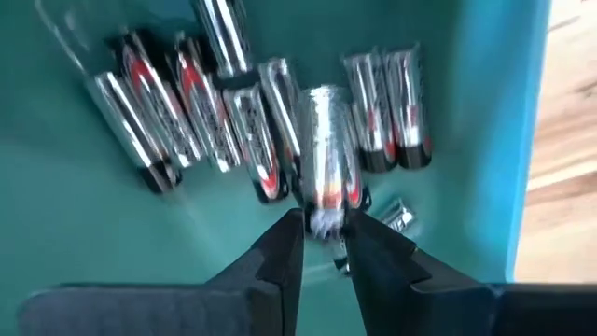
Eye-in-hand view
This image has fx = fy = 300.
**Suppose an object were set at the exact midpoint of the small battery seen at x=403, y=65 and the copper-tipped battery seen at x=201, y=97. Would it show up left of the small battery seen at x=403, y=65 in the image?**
Yes

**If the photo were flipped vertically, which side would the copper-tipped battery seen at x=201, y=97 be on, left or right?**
Left

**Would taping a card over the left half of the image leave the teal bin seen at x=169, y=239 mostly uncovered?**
No

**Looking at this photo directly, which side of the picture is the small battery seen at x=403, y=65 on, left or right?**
Right

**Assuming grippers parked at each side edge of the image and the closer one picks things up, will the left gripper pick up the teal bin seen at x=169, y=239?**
Yes

